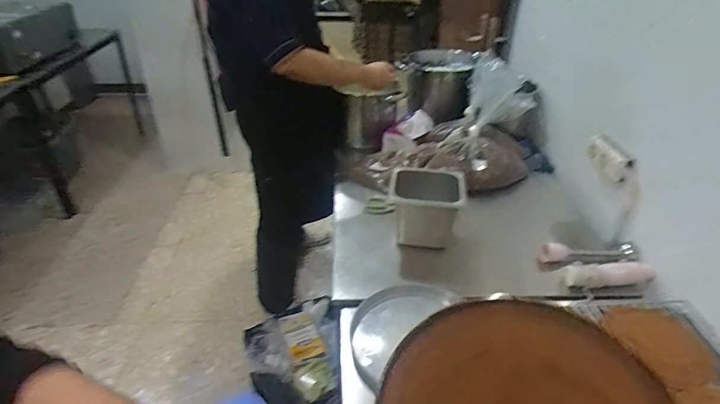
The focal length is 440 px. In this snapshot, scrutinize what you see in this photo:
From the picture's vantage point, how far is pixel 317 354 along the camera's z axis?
4.362ft

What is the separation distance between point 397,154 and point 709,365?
0.89m

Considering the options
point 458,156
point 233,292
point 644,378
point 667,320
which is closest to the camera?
point 644,378

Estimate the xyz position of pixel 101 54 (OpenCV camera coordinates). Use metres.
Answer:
(-1.230, -0.702, 2.119)

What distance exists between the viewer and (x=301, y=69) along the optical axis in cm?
127.0

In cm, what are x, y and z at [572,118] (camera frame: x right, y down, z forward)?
(63.5, -24.9, 132.8)

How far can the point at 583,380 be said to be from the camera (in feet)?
0.86

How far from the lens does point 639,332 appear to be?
2.634 feet

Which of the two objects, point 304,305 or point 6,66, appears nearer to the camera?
point 304,305

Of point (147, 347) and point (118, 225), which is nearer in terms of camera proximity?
point (147, 347)

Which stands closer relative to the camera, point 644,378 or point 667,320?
point 644,378

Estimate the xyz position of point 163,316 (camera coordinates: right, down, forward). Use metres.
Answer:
(-0.806, 0.468, 1.825)

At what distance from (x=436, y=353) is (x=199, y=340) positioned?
1.63 metres

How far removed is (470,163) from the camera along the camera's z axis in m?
1.29

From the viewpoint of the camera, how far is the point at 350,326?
2.963ft

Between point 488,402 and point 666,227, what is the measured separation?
925mm

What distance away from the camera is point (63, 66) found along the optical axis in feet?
6.85

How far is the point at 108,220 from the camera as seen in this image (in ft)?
7.55

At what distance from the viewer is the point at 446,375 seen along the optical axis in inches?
11.76

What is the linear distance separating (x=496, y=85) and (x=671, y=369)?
92.0cm

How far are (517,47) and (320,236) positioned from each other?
1.22 m

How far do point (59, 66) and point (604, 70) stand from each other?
2.29m

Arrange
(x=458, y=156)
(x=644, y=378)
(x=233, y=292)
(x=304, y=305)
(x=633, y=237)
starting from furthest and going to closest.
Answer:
1. (x=233, y=292)
2. (x=304, y=305)
3. (x=458, y=156)
4. (x=633, y=237)
5. (x=644, y=378)
